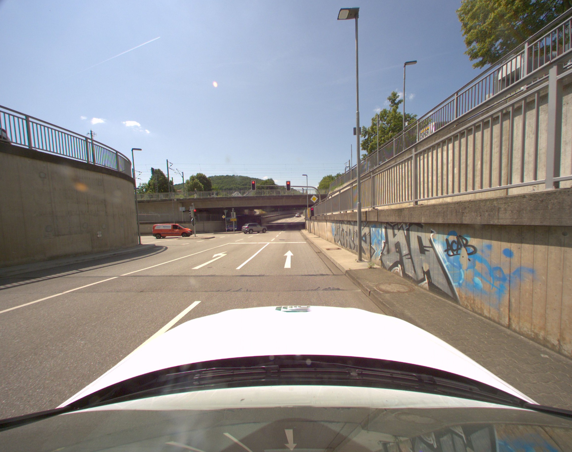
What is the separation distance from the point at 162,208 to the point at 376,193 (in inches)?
1664

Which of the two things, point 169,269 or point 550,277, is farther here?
point 169,269

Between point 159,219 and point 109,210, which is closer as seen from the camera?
point 109,210

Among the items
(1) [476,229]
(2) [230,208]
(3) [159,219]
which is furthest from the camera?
(2) [230,208]

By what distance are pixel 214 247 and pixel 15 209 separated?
27.5ft

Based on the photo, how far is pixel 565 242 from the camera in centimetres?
206

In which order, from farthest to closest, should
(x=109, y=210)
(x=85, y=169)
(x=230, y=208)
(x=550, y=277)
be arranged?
(x=230, y=208)
(x=109, y=210)
(x=85, y=169)
(x=550, y=277)

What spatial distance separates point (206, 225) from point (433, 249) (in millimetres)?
41033

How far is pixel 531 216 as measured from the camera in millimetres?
2245

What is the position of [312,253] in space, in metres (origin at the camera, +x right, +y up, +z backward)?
(1.15, -1.44, -10.75)

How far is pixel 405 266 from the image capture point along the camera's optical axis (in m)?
4.96

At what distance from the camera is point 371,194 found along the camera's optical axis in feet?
23.5

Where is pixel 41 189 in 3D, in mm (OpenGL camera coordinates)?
(-10005, 1399, -8630)

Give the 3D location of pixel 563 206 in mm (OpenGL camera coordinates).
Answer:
(2523, 165, -1976)

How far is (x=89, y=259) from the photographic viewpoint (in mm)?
9413

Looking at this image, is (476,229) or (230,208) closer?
(476,229)

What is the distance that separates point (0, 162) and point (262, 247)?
11.0m

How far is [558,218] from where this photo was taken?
6.60 feet

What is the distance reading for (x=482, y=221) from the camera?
283 centimetres

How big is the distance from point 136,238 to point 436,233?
18.2m

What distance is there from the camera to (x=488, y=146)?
2916mm

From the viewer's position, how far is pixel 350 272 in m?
6.10

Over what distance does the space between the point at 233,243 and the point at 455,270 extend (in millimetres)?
15575
